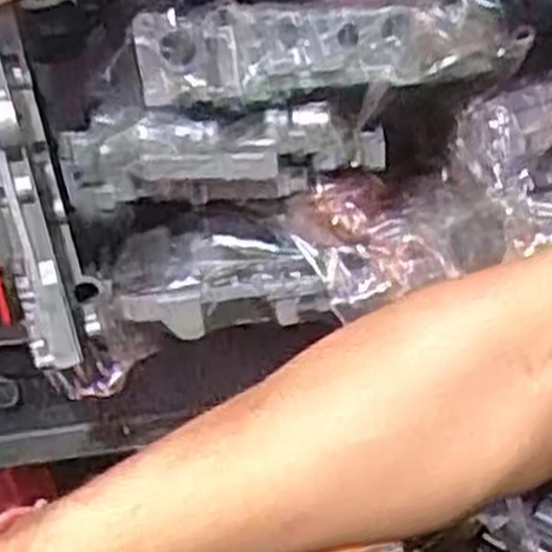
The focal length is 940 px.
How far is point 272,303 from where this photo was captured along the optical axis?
1.938 ft

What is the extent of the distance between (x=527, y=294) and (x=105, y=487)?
18.1 cm

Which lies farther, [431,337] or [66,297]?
[66,297]

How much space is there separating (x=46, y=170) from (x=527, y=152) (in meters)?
0.321

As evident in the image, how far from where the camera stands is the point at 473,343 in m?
0.356

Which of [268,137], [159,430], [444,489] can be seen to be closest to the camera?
[444,489]

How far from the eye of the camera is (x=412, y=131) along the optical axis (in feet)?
2.543

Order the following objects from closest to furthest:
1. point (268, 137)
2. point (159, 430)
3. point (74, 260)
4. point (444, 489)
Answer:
point (444, 489), point (268, 137), point (74, 260), point (159, 430)

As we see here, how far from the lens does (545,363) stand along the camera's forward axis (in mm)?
354

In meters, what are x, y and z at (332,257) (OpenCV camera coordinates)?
(0.035, -0.011, 0.567)

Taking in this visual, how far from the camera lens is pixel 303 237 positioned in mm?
574

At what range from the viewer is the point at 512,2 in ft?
1.905

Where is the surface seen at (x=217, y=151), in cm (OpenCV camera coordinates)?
(-3.3, -7.1, 55.2)

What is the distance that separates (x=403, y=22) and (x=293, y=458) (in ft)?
1.054

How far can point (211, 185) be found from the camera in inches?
22.30

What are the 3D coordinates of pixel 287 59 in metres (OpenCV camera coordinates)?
(0.008, -0.130, 0.578)

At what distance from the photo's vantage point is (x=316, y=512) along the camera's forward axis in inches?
14.06

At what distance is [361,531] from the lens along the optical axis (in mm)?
361

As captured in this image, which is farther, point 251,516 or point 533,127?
point 533,127

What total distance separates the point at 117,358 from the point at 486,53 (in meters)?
0.312

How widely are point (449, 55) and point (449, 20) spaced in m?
0.024

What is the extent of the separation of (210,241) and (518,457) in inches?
11.74

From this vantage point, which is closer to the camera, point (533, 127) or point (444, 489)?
point (444, 489)
